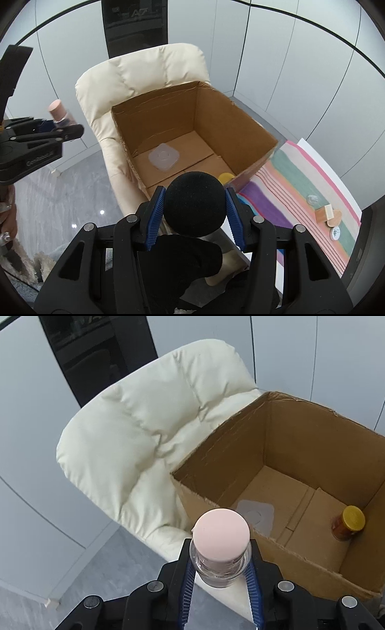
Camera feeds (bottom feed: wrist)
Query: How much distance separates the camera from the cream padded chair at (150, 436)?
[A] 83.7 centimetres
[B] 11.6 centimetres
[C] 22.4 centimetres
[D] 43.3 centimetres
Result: [D]
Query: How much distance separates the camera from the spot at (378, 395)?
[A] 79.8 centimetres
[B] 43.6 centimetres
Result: [A]
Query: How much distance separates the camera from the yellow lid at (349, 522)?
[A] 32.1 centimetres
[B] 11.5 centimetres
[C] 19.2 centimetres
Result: [A]
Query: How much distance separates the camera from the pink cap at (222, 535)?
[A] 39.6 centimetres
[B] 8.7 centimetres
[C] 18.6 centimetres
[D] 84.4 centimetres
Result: [B]
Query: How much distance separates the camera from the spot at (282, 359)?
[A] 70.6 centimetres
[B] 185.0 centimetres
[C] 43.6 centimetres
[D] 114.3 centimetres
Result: [D]
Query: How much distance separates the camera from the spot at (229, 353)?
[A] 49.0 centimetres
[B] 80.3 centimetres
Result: [A]
